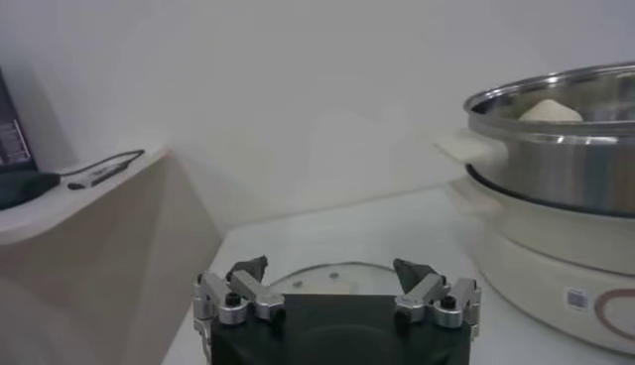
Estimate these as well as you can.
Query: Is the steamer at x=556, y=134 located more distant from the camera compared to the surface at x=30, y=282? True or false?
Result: false
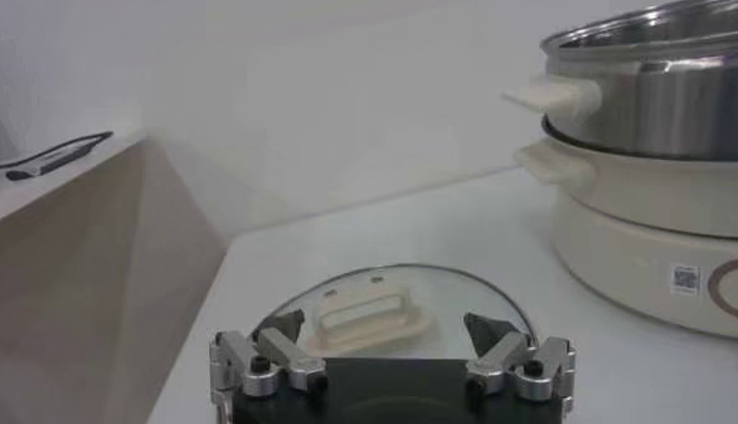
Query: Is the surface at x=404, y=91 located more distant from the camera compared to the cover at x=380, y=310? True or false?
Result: true
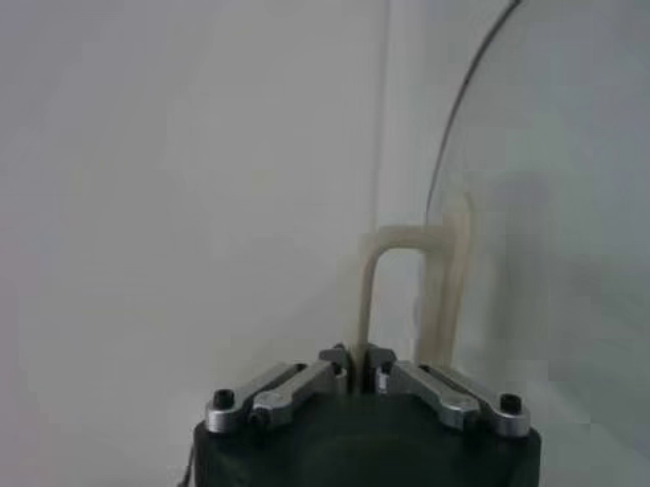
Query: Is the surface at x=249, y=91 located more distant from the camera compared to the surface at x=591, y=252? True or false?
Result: true
